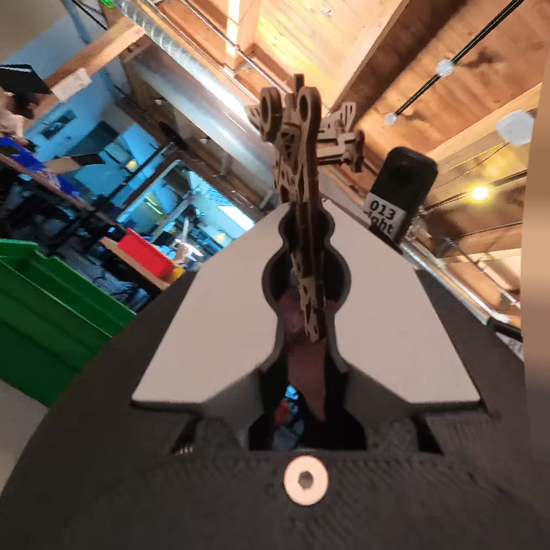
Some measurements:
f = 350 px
(1) Report the depth value at point (340, 347). In metres, please. Answer in JSON.
Solution: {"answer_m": 0.07}
(2) Tell me how far into the scene point (455, 269) sits, measured from the camera. In metres, please. Answer in JSON.
Solution: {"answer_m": 4.73}
(3) i need the depth for point (354, 71)
In metres, please. Answer in JSON.
Solution: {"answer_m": 2.81}
(4) Does point (418, 215) lie beyond 8 m of the camera? Answer in JSON.
Solution: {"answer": false}
